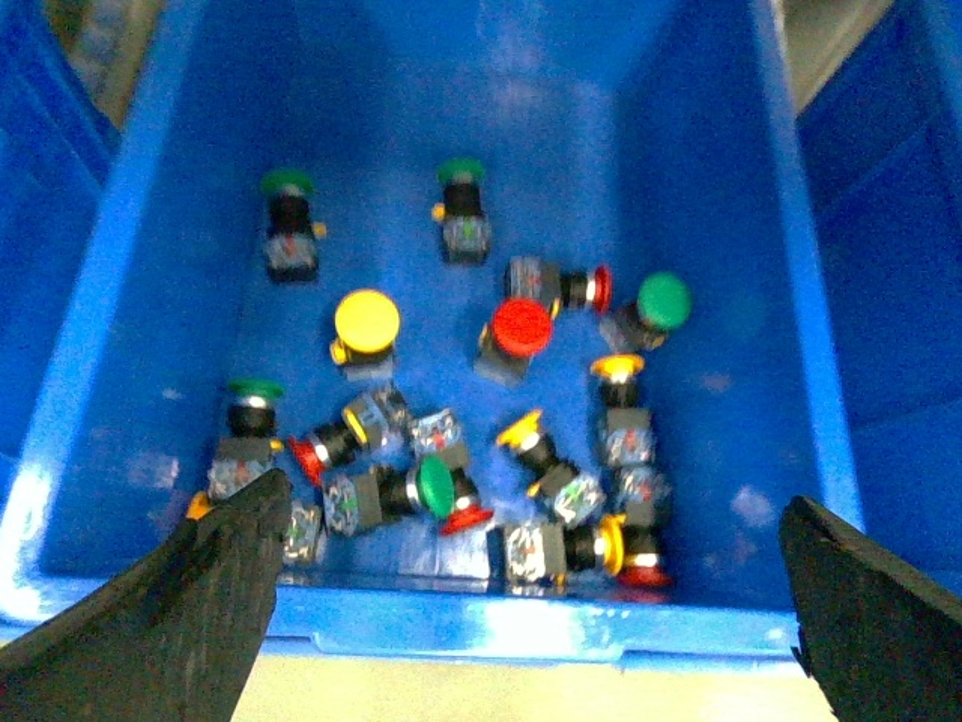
<question>Which side of the fingers is the yellow cap @ (366, 316) on, and how far over?</question>
<answer>78 millimetres to the left</answer>
<question>Moving forward 110 millimetres along where it's aimed, does the hand stay short of the yellow cap @ (366, 316)? Answer yes or no.</question>
<answer>Yes</answer>
<question>how far to the red cap @ (522, 322) from the fingertips</question>
<answer>279 millimetres</answer>
